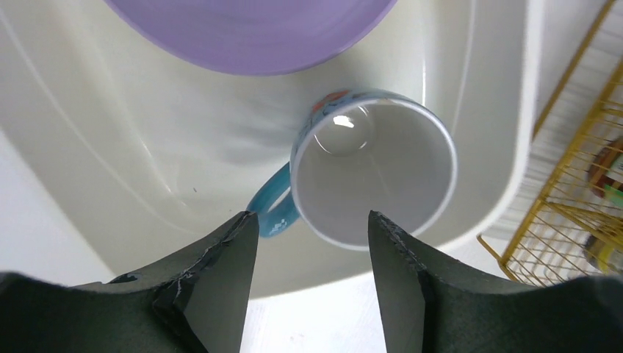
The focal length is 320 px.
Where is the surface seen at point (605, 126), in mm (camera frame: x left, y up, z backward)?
(-212, 39, -231)

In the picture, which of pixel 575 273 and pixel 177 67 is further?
pixel 575 273

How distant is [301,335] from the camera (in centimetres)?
35.0

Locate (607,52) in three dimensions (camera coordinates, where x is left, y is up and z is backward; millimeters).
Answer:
(-226, 99, -245)

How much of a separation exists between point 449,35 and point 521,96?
7.8 cm

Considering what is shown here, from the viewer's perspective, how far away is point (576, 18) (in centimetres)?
23.3

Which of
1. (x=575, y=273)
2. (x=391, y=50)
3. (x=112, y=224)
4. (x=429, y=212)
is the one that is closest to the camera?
(x=429, y=212)

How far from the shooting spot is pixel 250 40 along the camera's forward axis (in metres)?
0.20

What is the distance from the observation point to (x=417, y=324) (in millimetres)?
76

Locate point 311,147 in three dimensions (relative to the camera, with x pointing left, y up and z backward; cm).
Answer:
(0.4, 2.6, -25.5)

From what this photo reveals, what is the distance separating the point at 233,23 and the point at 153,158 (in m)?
0.12

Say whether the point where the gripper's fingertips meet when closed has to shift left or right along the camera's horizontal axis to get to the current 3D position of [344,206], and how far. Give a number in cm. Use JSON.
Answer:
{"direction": "right", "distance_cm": 1.9}

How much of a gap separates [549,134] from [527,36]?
149 millimetres

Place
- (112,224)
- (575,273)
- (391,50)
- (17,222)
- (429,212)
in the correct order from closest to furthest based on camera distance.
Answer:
(429,212)
(112,224)
(391,50)
(17,222)
(575,273)

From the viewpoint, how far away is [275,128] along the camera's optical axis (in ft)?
0.82

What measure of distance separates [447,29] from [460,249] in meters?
0.20

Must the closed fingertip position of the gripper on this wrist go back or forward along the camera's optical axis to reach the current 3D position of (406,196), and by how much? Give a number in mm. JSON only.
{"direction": "forward", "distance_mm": 41}

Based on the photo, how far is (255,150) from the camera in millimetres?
255

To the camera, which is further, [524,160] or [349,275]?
[349,275]

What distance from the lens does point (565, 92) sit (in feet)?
0.84

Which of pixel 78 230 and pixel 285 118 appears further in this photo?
pixel 285 118

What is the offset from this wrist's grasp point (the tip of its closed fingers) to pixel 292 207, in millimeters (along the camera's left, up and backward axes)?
(12, 3, -32)

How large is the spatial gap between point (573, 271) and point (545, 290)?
40.3 centimetres

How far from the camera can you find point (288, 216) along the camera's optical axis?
182 mm

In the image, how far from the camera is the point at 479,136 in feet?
0.71

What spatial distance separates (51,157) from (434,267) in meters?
0.21

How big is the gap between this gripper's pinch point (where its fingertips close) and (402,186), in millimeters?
75
